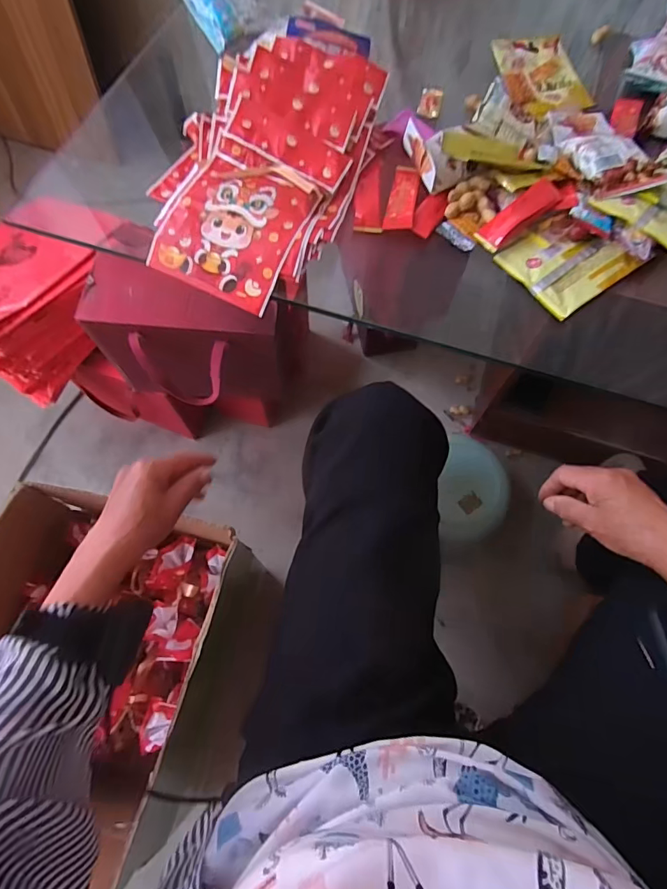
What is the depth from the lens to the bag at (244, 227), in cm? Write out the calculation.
Opposite edges: (164, 206), (285, 262)
Physical size across the view ≈ 14.7 cm
Size in the image = sqrt((285 - 164)^2 + (262 - 206)^2) = 133 px
Focal length ≈ 460 px
Depth = focal length * physical size / size in the image = 460 * 14.7 / 133 = 50.8 cm
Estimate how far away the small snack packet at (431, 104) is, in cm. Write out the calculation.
Opposite edges: (435, 88), (426, 120)
Physical size across the view ≈ 4.4 cm
Size in the image = sqrt((435 - 426)^2 + (120 - 88)^2) = 33 px
Depth = focal length * physical size / size in the image = 460 * 4.4 / 33 = 61.3 cm
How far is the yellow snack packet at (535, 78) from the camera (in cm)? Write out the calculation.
Opposite edges: (505, 39), (539, 119)
Physical size across the view ≈ 11.9 cm
Size in the image = sqrt((539 - 505)^2 + (119 - 39)^2) = 87 px
Depth = focal length * physical size / size in the image = 460 * 11.9 / 87 = 62.9 cm
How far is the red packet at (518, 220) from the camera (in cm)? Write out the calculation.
Opposite edges: (479, 244), (556, 186)
Physical size across the view ≈ 10.6 cm
Size in the image = sqrt((556 - 479)^2 + (244 - 186)^2) = 96 px
Depth = focal length * physical size / size in the image = 460 * 10.6 / 96 = 50.8 cm
